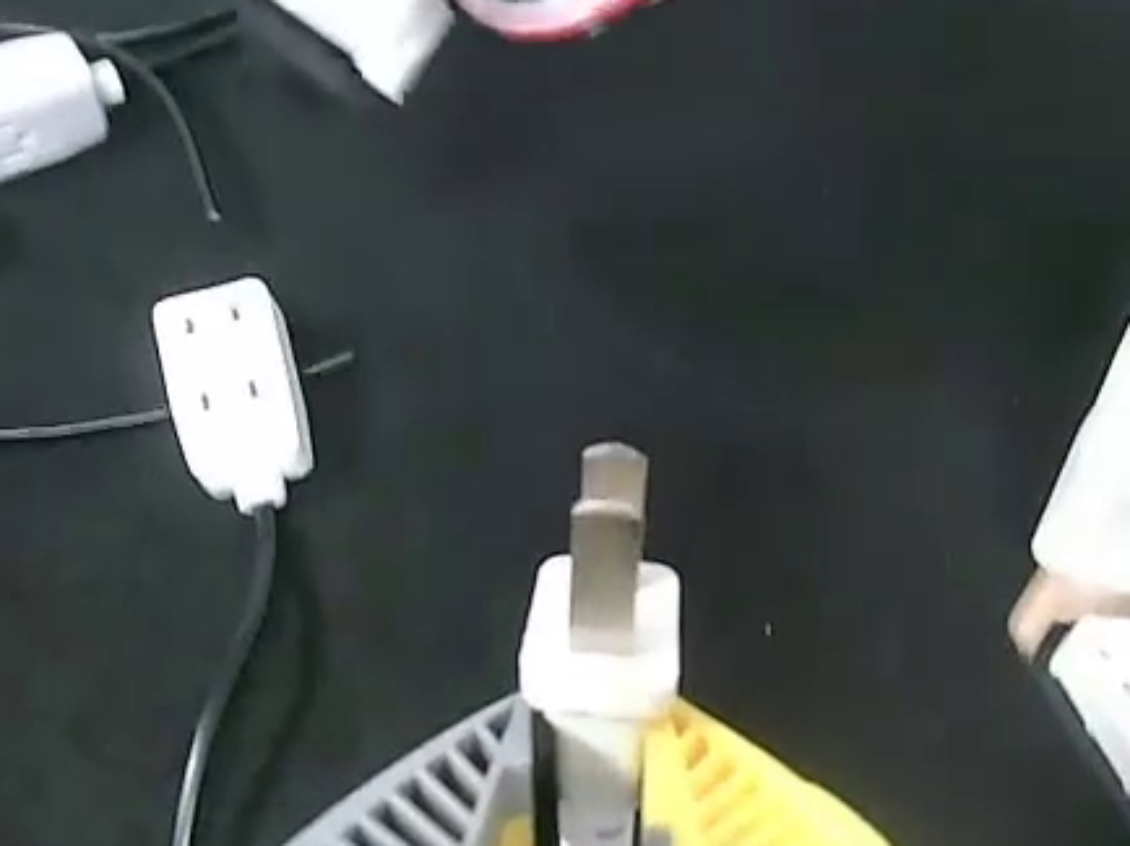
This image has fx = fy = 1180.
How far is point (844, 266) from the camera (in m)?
0.333
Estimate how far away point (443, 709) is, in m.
0.286
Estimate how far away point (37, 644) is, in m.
0.296
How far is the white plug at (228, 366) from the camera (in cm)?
30.6
